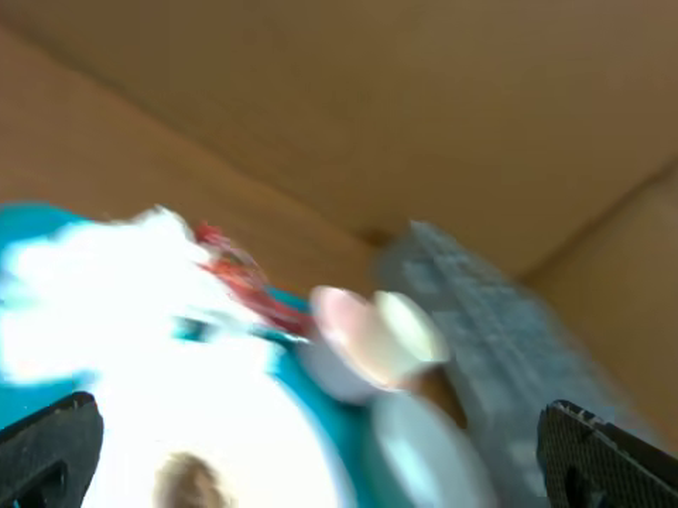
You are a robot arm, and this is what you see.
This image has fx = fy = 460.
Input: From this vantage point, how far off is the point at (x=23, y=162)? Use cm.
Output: 34.1
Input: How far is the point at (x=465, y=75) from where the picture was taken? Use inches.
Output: 26.1
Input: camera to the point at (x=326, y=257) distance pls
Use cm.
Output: 64.7
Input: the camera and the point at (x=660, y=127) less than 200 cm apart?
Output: Yes.
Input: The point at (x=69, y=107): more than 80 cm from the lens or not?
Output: No.
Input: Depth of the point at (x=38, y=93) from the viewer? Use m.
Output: 0.416
